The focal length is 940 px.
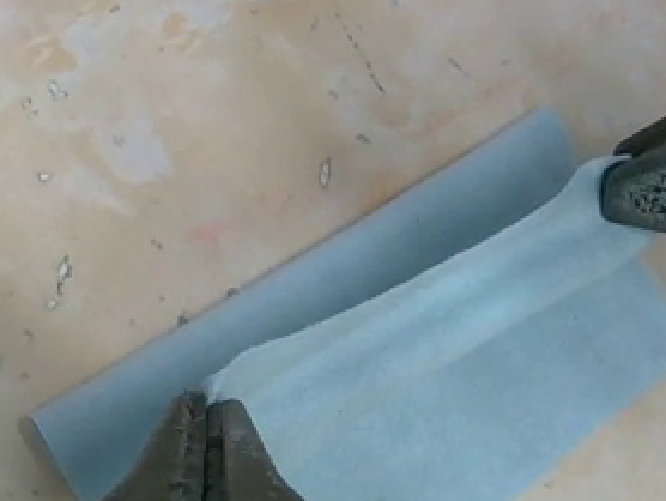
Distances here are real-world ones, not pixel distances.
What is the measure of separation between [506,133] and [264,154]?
59 mm

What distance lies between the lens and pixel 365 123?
0.211 m

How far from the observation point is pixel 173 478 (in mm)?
106

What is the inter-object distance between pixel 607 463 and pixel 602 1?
0.116 meters

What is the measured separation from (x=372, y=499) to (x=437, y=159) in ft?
0.253

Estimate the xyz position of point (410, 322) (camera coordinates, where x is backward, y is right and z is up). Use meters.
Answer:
(-0.189, 0.015, -0.014)

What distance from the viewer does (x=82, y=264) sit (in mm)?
176

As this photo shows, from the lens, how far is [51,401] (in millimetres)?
166

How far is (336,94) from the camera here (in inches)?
8.29

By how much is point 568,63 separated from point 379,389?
0.328ft

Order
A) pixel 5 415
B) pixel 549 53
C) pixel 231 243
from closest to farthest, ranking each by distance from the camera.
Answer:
pixel 5 415 < pixel 231 243 < pixel 549 53

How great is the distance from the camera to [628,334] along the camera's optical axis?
0.219 meters

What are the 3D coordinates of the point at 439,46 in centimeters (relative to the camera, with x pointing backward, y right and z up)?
(-22.5, 2.4, 4.7)

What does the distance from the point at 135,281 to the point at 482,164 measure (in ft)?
0.279

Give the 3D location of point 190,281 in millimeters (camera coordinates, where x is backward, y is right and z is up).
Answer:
(-184, -28, -6)

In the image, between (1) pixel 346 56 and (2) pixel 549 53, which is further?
(2) pixel 549 53

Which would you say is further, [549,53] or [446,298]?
[549,53]

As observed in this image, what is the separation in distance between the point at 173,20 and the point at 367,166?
52 millimetres

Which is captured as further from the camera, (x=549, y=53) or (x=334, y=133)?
(x=549, y=53)

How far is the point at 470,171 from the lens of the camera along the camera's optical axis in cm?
21.6

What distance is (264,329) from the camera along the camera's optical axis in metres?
0.186

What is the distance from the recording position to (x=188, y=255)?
0.609ft

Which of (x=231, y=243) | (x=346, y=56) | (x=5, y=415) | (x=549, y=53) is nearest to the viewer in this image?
(x=5, y=415)
